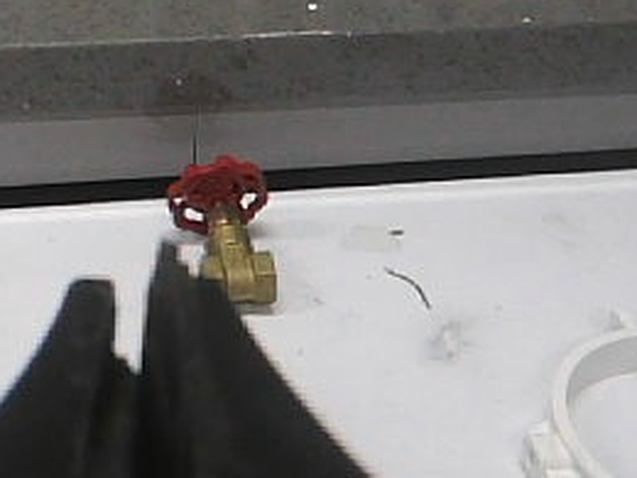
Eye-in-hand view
Between the spot at 319,327 and the spot at 37,376, what's closest to the camera?
The spot at 37,376.
How far into the scene is the spot at 407,94, counting from the camera?
636 mm.
How far is the spot at 121,189 from where the picture was taken?
636 mm.
From the spot at 121,189, how far is the spot at 407,94?
159 mm.
distance from camera to the spot at 74,327?
110 mm.
How far apart, point to point, are the spot at 415,99 and the spot at 349,155?
49 mm.
